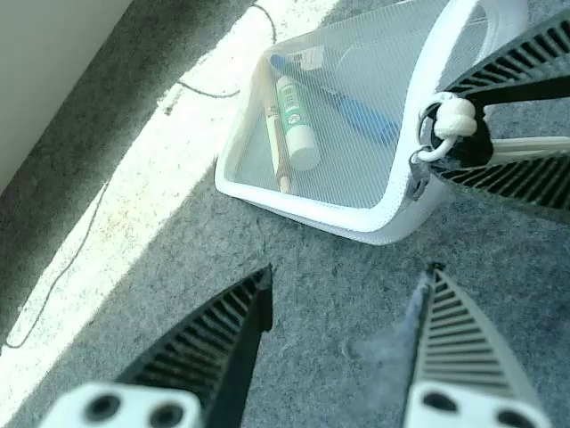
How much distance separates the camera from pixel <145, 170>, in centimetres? Roughly 38.0 cm.
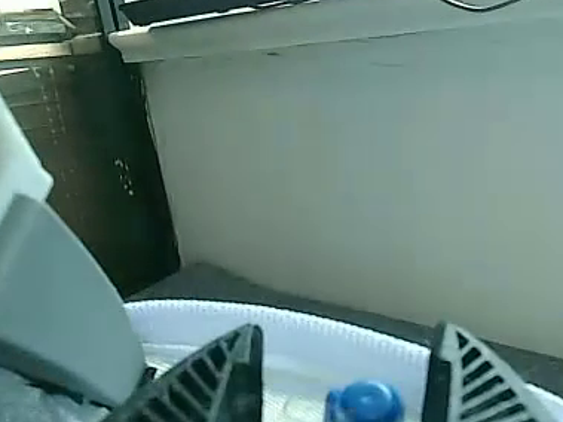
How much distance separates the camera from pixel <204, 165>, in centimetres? Roughly 73.0 cm.
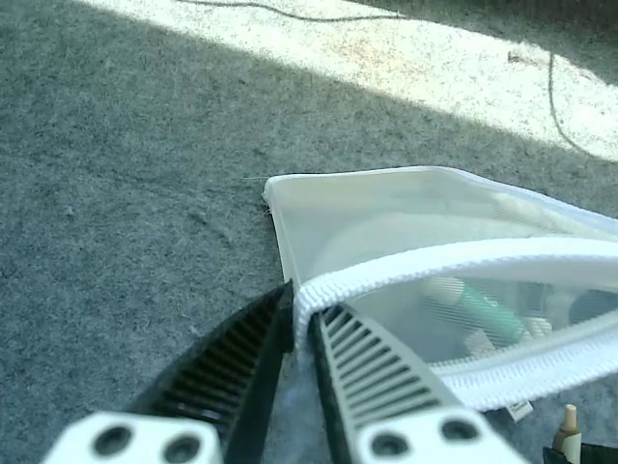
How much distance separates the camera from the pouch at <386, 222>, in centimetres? Roughly 28.7 cm.
